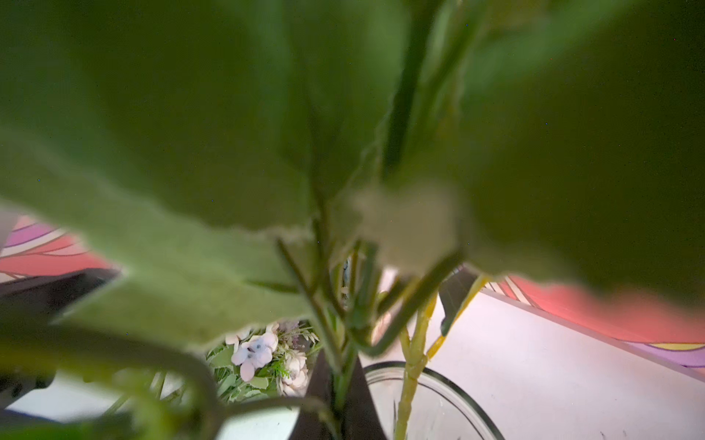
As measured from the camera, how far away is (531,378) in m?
0.345

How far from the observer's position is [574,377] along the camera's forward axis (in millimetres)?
345

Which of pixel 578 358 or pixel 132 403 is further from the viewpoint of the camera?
pixel 578 358

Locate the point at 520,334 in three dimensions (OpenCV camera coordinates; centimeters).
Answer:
(29.8, 17.6, 40.0)

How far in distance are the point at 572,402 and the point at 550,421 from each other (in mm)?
47

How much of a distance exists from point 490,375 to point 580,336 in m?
0.182

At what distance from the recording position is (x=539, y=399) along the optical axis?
32.4 centimetres

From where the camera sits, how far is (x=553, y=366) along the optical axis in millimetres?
358

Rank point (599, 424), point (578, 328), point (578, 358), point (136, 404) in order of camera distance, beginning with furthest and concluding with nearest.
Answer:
point (578, 328) → point (578, 358) → point (599, 424) → point (136, 404)

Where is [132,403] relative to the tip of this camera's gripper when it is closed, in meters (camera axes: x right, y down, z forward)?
(-0.047, -0.010, -0.036)

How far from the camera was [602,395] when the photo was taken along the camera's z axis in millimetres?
326

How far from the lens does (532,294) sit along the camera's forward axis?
45.8 cm

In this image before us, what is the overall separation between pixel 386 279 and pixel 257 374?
287 mm

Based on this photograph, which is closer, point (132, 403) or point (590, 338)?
point (132, 403)

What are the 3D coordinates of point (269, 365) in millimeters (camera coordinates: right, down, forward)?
(-82, 164, 296)

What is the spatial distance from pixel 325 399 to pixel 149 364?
0.043 meters

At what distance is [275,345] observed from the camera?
29.5cm

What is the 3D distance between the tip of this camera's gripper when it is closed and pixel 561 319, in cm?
53.1

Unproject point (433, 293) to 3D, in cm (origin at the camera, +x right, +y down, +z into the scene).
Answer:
(2.8, 2.0, 7.2)

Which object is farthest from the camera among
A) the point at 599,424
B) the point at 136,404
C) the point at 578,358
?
the point at 578,358

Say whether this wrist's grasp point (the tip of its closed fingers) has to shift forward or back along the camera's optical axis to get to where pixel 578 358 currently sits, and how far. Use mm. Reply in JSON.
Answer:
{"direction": "forward", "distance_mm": 272}

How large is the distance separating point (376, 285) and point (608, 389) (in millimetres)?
478

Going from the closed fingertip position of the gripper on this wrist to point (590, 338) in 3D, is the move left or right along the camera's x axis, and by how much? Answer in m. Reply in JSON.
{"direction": "right", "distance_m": 0.404}

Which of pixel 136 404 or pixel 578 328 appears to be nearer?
pixel 136 404

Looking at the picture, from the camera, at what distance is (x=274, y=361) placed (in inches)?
11.77

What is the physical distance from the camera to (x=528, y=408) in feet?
1.035

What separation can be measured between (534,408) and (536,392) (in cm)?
2.4
